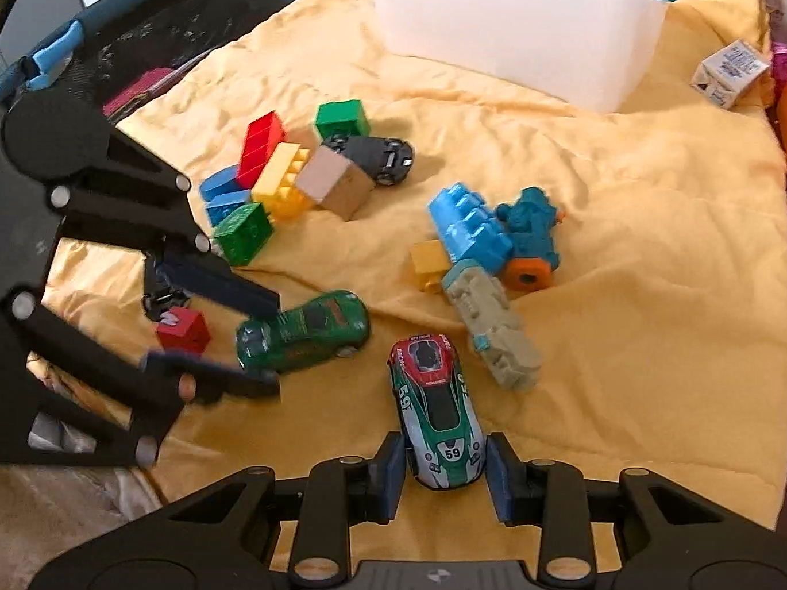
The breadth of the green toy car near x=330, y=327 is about 27 mm.
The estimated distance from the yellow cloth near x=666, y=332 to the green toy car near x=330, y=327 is 158 mm.
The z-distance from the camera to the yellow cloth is 189 mm.
